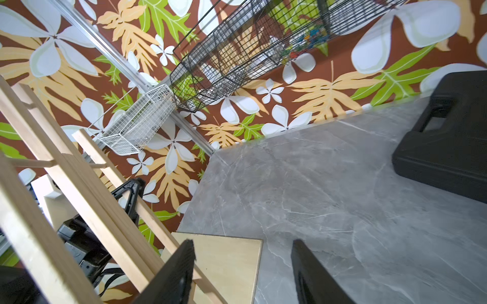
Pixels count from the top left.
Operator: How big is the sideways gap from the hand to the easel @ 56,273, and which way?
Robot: Left by 117 millimetres.
